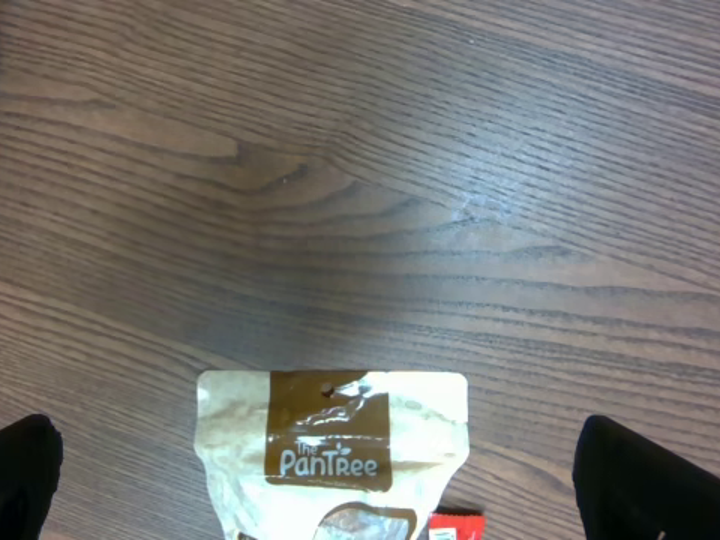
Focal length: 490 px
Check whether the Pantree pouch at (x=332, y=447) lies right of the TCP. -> yes
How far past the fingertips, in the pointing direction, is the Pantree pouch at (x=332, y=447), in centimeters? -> ~12.9 cm
